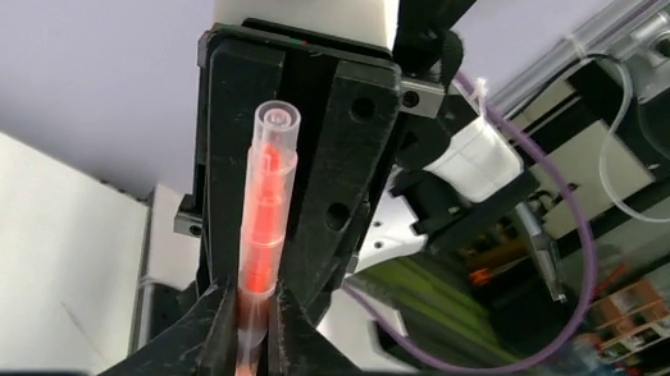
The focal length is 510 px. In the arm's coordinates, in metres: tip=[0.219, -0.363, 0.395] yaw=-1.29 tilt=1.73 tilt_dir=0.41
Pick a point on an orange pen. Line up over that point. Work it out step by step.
Orange pen: pixel (264, 209)
Where the gripper would land: below the picture
Error right in the picture ≈ -0.022 m
Error up in the picture ≈ -0.015 m, after correcting for the viewing angle (in raw pixels, the point is above the landing spot)
Picture right, in the arm's axes = (cos(yaw), sin(yaw)) = (cos(-1.29), sin(-1.29)) = (0.277, -0.961)
Picture up, in the arm's axes = (-sin(yaw), cos(yaw)) = (0.961, 0.277)
Move = error right × picture right + error up × picture up = -0.022 × (0.277, -0.961) + (-0.015) × (0.961, 0.277) = (-0.021, 0.017) m
Goal = tip + move = (0.219, -0.363) + (-0.021, 0.017) = (0.198, -0.346) m
Length of the move = √((-0.021)² + 0.017²) = 0.027 m
Lined up already (within 0.02 m)? 0.027 ≥ 0.02, so no
